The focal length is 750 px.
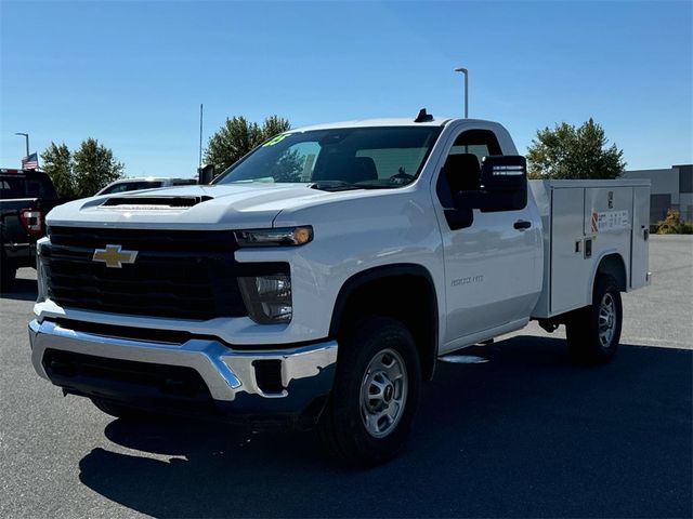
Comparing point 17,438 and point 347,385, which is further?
point 17,438

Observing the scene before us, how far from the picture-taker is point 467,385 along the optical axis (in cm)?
638

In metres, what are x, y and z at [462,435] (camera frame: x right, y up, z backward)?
(0.77, -1.17, -4.96)

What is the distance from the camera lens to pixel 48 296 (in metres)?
4.49

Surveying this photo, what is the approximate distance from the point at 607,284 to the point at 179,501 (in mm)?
4866

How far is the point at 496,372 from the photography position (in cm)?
689

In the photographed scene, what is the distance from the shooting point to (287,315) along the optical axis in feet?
12.3

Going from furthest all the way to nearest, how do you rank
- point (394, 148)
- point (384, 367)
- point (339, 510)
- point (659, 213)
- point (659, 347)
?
point (659, 213) > point (659, 347) > point (394, 148) > point (384, 367) > point (339, 510)

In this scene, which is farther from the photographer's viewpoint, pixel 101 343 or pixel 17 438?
pixel 17 438

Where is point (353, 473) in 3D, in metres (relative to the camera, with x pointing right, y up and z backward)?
(0.04, -1.21, -4.24)

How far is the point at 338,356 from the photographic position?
13.3ft

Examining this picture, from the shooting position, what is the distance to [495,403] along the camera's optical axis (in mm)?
5785

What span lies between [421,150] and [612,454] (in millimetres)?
2315

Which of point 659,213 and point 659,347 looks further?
point 659,213

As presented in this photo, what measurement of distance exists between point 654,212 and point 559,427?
68.7m

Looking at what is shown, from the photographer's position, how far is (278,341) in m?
3.69

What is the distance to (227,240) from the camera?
373 cm

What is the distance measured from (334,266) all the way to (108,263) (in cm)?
122

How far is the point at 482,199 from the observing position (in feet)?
15.9

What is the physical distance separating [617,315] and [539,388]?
1.66 meters

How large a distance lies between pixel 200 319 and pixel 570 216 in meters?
3.83

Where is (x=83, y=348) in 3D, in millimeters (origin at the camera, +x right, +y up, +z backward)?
(-1419, -483, -4035)

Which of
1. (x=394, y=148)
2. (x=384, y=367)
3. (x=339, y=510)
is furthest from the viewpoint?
(x=394, y=148)
